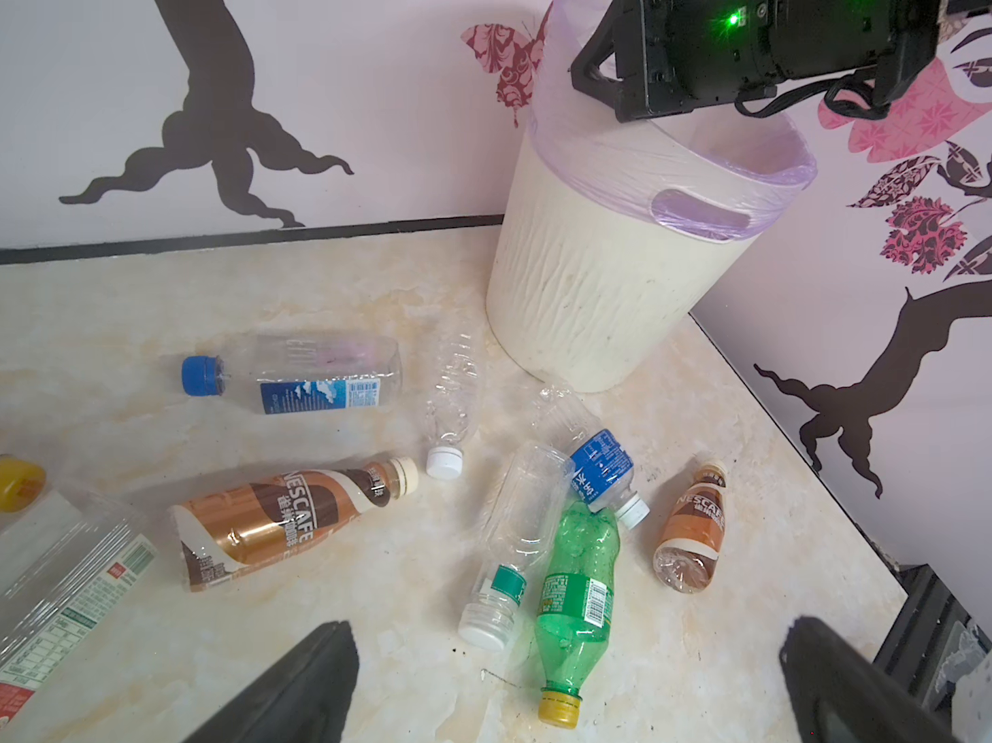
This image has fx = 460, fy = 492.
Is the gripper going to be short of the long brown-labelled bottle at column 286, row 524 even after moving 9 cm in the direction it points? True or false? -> True
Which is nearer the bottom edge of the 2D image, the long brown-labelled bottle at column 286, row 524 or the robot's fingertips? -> The robot's fingertips
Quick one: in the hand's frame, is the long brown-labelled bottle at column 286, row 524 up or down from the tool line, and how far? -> 13.2 cm down
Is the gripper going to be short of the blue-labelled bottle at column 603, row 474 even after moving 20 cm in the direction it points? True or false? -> True
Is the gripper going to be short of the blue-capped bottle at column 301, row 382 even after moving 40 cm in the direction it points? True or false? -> False
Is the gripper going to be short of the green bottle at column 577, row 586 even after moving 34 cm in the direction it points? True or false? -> False
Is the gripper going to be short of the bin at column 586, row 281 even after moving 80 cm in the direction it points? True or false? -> False
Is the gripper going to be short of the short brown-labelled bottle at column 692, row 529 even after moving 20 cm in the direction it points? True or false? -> True
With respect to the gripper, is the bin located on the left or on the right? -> Right
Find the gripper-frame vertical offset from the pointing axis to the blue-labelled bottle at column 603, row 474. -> 18.3 cm down
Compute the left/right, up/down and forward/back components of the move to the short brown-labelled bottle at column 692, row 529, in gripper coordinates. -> 12.7 cm to the right / 23.0 cm down / 28.2 cm forward
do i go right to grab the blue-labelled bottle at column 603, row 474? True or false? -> True
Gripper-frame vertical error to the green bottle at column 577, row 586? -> 21.4 cm down
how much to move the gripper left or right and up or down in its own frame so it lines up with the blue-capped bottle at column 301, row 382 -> 21.7 cm to the left / 7.6 cm down
